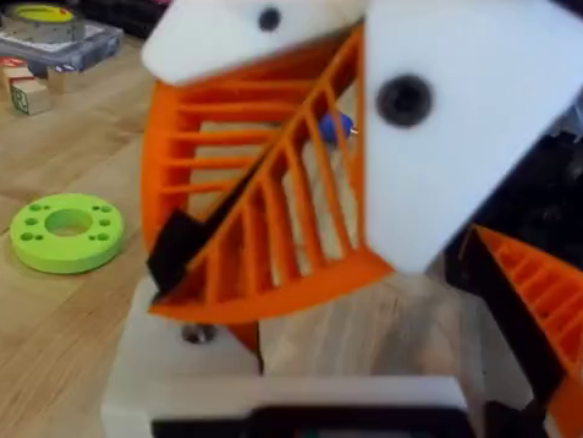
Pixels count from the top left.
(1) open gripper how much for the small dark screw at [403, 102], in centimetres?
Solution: 1.1 centimetres
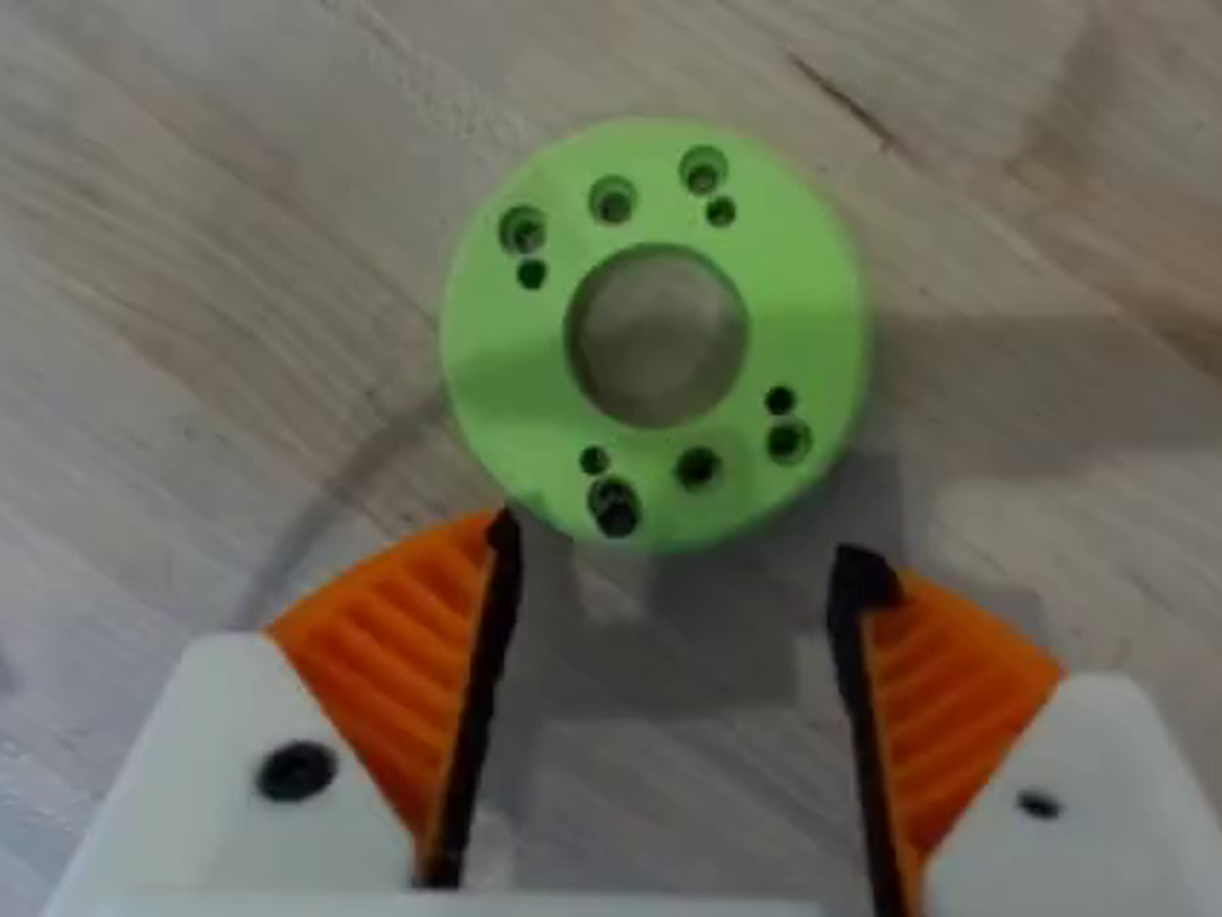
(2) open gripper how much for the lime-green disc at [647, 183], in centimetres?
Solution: 8.6 centimetres
